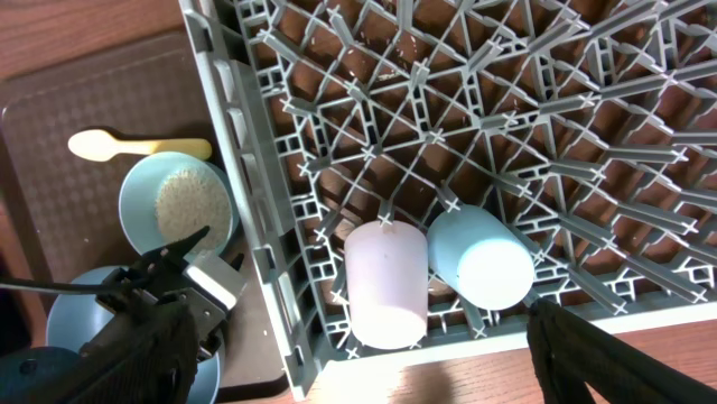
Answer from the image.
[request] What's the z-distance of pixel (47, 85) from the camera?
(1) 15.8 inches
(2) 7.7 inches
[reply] (1)
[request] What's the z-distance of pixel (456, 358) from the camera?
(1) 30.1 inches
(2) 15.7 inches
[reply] (2)
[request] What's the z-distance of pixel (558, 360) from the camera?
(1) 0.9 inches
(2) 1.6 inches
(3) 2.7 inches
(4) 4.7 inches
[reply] (3)
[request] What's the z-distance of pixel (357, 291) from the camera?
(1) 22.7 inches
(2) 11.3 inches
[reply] (2)
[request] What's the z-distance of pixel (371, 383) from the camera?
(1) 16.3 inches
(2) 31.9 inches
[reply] (1)
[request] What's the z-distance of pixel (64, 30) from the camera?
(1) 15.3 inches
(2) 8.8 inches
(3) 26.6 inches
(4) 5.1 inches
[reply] (1)
